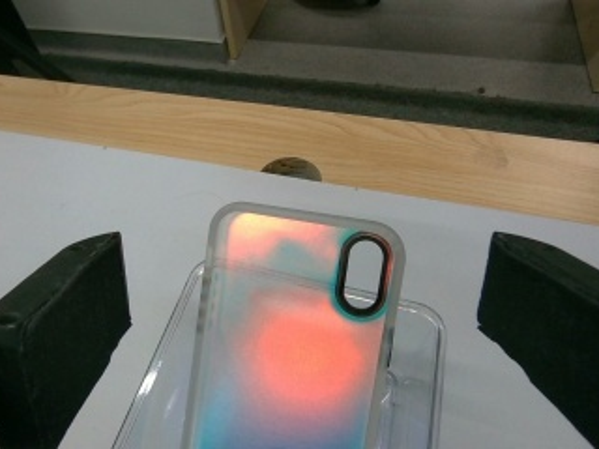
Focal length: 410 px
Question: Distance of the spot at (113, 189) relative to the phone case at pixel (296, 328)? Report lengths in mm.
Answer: Around 202 millimetres.

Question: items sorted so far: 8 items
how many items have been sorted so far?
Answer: 8 items

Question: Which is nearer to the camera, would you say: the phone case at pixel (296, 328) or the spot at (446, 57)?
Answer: The phone case at pixel (296, 328) is nearer the lens.

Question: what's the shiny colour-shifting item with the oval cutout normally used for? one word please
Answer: protection

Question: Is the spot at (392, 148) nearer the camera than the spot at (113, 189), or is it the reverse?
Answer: Pretty sure it's the spot at (113, 189).

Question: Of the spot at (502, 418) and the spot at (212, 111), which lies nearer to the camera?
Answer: The spot at (502, 418), by the look of it.

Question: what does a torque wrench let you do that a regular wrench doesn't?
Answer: it lets you tighten a bolt to a specific torque.

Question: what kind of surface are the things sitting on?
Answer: a white tabletop with a wood-look edge

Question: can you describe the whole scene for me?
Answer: an iridescent phone case with pink, orange and blue tones rests on a clear plastic piece on a white table. two dark gripper fingers come in from the left and right sides. past the table's wood-look edge there's a grey floor.

